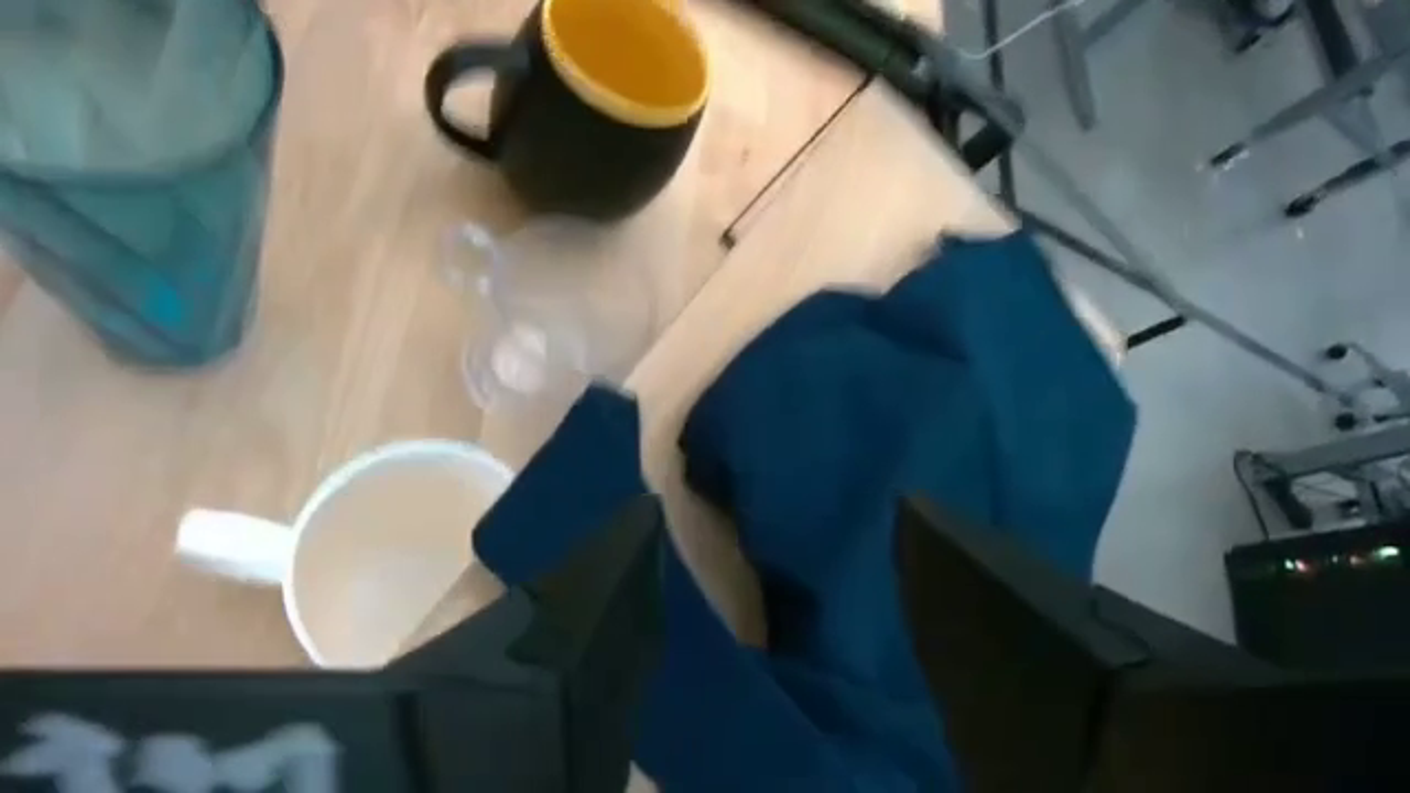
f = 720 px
Q: If this photo were flipped top-to-bottom, which side of the handle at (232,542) would the black mug be on: left or right?
A: Right
Q: When a scanner sweeps this picture from top to bottom, does it reach the handle later than the black mug?
A: Yes
Q: Printing this photo line by line beginning at the top, would the handle start printing later than the teal tumbler?
A: Yes
Q: Would a left-to-right scan of this photo reach the handle before the black mug?
A: Yes
